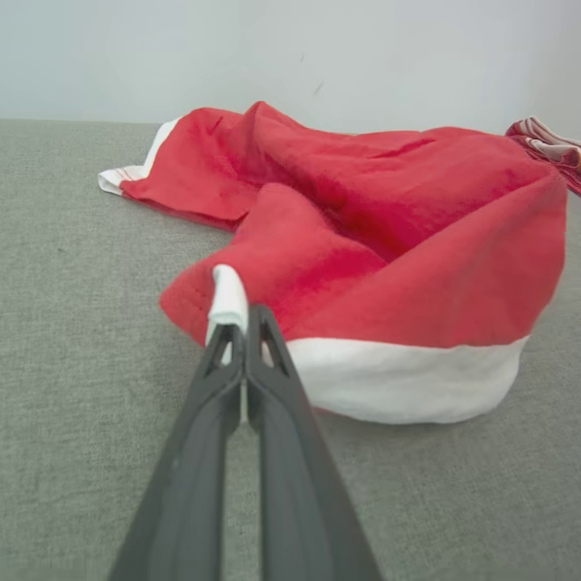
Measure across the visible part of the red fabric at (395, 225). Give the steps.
True span ≈ 17.4 cm
Endpoints: (201, 222), (564, 228)
Span in pixels = sqrt((564 - 201)^2 + (228 - 222)^2) = 363 px
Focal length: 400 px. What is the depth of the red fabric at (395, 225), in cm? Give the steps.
Distance from the camera = focal length * true span / span in pixels = 400 * 17.4 / 363 = 19.2 cm
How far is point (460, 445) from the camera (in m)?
0.167
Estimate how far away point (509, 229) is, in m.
0.147
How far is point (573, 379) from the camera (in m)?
0.203
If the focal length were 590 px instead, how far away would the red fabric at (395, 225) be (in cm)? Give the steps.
Distance from the camera = focal length * true span / span in pixels = 590 * 17.4 / 363 = 28.3 cm
